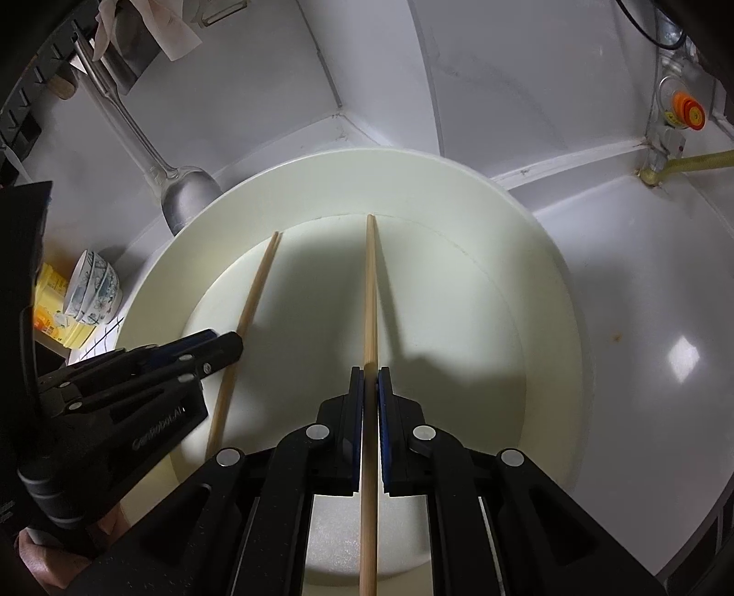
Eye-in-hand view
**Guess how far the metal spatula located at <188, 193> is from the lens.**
Approximately 26.4 cm

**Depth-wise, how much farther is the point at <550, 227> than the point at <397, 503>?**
Approximately 7.8 cm

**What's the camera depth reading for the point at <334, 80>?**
Approximately 27.3 cm

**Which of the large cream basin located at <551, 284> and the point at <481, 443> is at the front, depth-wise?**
The large cream basin located at <551, 284>

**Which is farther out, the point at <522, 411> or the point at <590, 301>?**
The point at <590, 301>

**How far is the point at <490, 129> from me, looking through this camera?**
Approximately 14.4 cm

